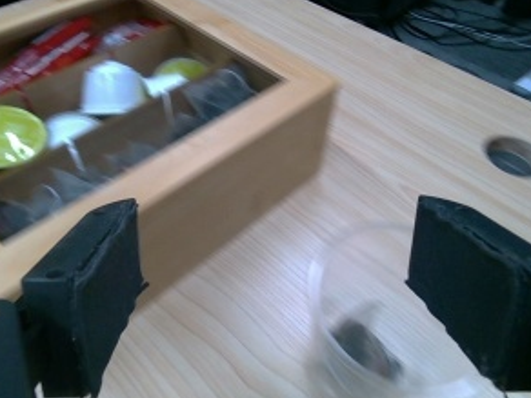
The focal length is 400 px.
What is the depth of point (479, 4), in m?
1.87
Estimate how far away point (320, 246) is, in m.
0.27
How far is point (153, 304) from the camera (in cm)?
24.4
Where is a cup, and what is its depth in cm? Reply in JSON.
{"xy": [113, 91], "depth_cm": 27.0}
